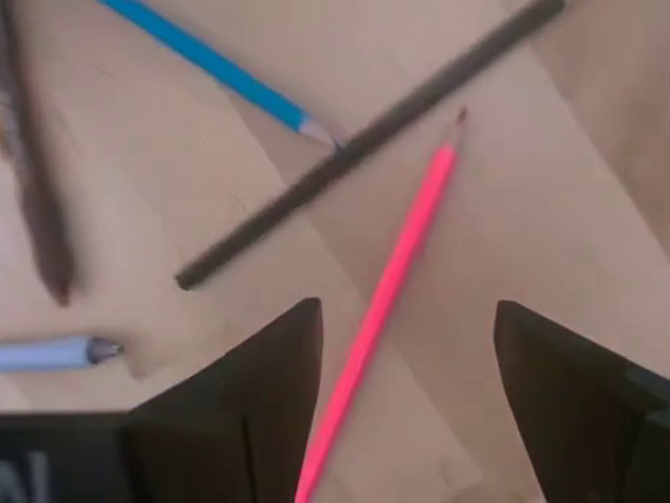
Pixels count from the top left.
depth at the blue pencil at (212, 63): 16.0 centimetres
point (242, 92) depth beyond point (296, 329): 7.2 centimetres
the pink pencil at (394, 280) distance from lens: 15.4 centimetres
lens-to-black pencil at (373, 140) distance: 15.2 centimetres
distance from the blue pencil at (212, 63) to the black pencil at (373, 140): 6.2 centimetres
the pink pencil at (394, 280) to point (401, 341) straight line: 2.2 centimetres
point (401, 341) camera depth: 15.8 centimetres
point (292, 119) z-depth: 15.6 centimetres
